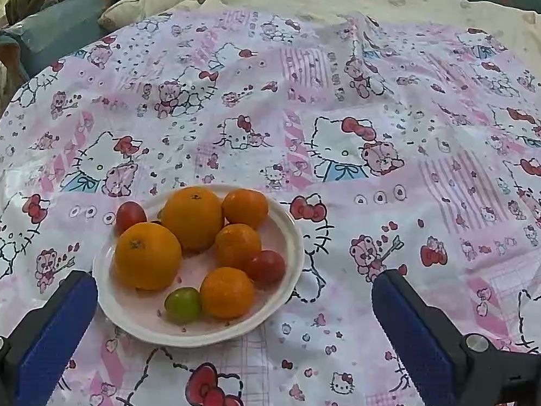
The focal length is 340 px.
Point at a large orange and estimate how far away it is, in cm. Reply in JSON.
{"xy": [146, 259], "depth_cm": 27.4}
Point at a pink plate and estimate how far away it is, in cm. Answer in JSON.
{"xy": [137, 311], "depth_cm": 27.2}
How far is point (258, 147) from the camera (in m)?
0.444
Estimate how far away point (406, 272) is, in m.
0.268
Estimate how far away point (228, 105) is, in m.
0.515
